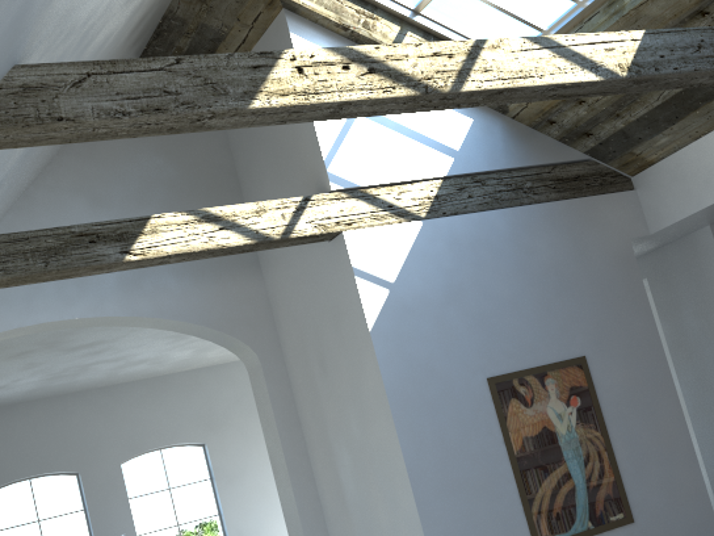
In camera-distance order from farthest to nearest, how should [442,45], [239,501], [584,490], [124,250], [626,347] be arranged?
[239,501] > [626,347] > [584,490] > [124,250] > [442,45]

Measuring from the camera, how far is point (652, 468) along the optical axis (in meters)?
7.12

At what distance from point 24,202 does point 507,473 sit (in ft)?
11.1

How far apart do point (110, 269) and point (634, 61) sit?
2887 millimetres

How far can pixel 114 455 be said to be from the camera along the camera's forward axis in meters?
12.2

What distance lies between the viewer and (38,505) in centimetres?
1189

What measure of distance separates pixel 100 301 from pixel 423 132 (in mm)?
2262

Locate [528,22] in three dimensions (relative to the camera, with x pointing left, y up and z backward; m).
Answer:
(-1.03, 1.47, -7.00)

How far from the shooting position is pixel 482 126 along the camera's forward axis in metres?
7.32

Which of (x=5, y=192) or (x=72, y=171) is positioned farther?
(x=72, y=171)

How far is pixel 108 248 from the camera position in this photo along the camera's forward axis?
6.10 m

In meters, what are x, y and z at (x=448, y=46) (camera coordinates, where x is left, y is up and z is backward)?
(-0.38, 0.92, -4.88)

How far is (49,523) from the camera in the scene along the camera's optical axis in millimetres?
11881

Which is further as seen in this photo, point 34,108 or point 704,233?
point 704,233

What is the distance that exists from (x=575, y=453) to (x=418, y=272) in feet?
4.75

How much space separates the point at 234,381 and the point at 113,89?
29.7 feet

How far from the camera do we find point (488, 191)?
23.7 feet

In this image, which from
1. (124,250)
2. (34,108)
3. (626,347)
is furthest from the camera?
(626,347)

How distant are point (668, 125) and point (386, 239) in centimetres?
190

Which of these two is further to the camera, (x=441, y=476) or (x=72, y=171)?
(x=72, y=171)

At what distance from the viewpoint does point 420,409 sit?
21.5 ft

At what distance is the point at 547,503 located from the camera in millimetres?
6732

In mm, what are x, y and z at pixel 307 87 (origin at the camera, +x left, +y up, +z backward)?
(189, 697, -4533)
